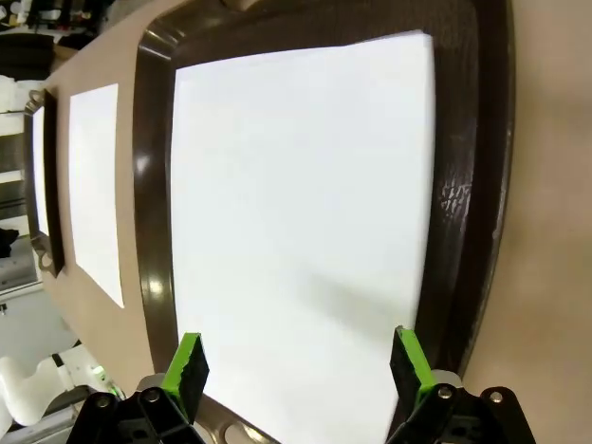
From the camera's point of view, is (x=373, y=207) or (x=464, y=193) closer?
(x=464, y=193)

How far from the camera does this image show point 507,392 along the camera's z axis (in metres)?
0.082

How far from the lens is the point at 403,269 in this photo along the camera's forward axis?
0.575ft

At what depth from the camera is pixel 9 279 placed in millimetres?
3238

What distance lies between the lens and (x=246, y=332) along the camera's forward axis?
0.857ft

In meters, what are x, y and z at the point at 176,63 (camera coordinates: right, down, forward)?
(-0.103, -0.139, 0.264)

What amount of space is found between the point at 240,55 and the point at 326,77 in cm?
7.5

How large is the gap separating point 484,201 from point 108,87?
16.64 inches

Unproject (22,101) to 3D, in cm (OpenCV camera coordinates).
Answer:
(-318.2, -144.8, 288.7)

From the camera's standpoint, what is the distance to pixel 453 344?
0.531 ft

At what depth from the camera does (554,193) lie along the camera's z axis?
0.126 metres

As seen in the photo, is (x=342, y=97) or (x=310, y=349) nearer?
(x=342, y=97)

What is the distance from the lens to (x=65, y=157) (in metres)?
0.503

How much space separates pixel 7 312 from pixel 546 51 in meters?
5.131

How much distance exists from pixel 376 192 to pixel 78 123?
487 mm

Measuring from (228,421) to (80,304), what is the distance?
462 mm

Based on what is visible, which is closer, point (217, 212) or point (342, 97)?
point (342, 97)

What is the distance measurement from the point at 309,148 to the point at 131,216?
25.7 centimetres

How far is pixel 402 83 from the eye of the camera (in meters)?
0.158

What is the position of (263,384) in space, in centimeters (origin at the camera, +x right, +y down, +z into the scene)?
(-2.7, 13.5, 26.2)

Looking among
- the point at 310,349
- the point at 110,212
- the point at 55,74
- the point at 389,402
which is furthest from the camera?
the point at 55,74

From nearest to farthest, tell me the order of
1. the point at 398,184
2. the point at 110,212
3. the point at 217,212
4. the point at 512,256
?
the point at 512,256 → the point at 398,184 → the point at 217,212 → the point at 110,212

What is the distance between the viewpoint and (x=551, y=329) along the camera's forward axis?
0.131m
